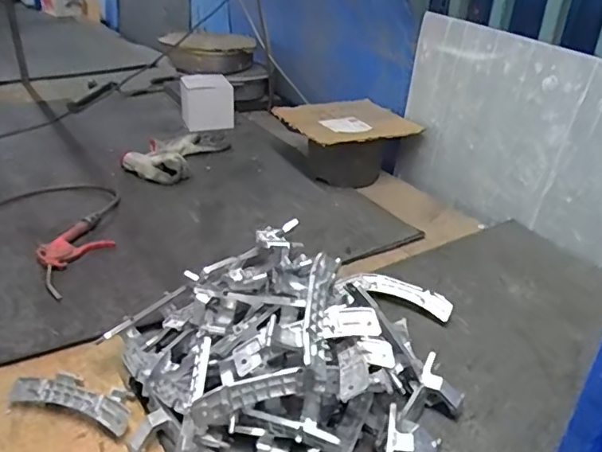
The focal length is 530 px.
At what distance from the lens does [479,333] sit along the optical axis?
31.04 inches

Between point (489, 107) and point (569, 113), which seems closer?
point (569, 113)

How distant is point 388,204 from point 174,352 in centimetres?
64.7

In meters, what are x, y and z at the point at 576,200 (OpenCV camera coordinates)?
(0.503, -0.047, 0.965)

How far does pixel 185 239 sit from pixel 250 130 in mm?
546

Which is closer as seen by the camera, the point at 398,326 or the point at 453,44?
the point at 398,326

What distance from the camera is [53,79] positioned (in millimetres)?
2047

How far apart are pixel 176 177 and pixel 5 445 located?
26.83 inches

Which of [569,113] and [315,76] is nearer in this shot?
[569,113]

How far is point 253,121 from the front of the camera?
5.091 ft

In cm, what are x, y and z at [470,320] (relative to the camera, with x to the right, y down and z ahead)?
(26.1, 14.5, 81.5)

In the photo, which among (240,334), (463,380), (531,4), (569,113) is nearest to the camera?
(240,334)

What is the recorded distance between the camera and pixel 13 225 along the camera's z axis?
987 mm

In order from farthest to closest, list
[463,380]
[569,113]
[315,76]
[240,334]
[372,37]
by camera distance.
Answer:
[315,76]
[372,37]
[569,113]
[463,380]
[240,334]

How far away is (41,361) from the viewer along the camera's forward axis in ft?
2.33

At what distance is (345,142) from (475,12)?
42.8 centimetres

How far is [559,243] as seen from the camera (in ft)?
3.30

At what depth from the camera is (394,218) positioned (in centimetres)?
107.3

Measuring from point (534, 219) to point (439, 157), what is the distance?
0.833 ft

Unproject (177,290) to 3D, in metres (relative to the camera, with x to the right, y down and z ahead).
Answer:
(-0.176, 0.092, 0.756)

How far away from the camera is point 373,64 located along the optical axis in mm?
1391

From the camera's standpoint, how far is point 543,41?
952mm

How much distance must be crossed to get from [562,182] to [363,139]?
38.9 cm
